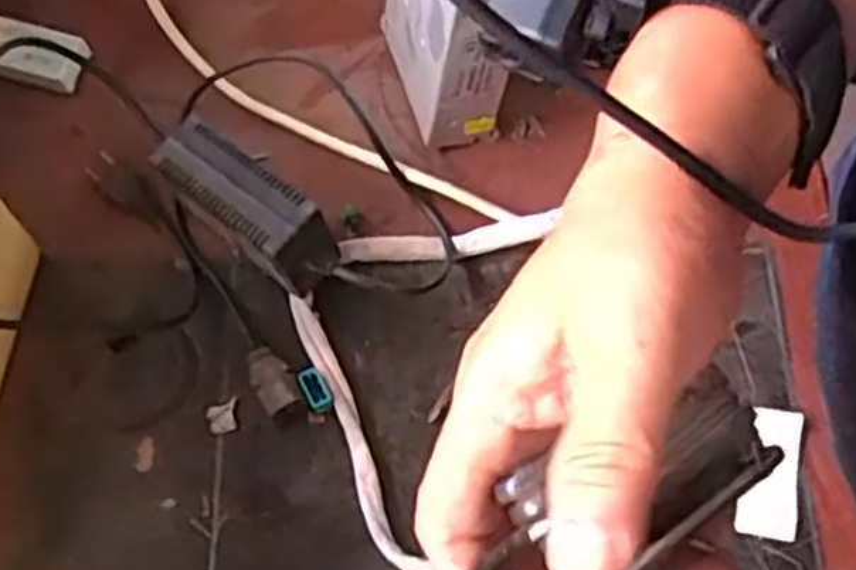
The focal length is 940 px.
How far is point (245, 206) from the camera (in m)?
0.490
